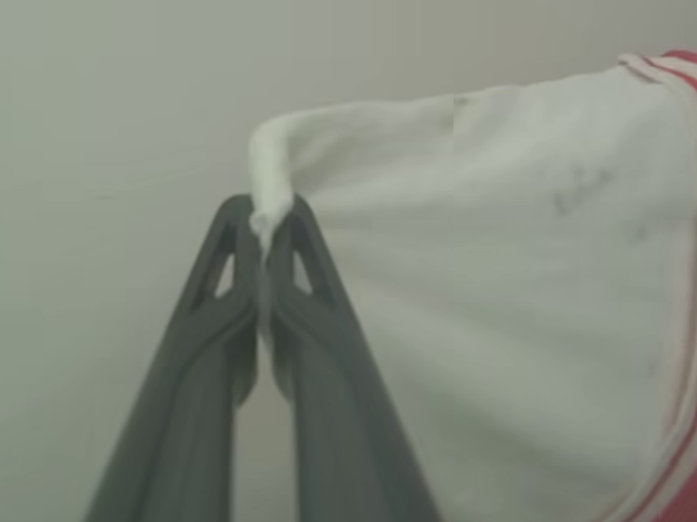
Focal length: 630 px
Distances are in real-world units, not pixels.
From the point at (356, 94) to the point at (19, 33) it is 0.16m.
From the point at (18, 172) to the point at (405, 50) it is 0.20m.
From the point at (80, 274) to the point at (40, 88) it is 0.10m.
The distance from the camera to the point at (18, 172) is 0.29m.
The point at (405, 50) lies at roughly 0.30m from the camera.
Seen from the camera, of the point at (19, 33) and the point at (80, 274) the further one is the point at (80, 274).
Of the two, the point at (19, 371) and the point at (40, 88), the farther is the point at (19, 371).
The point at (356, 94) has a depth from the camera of 0.31m.
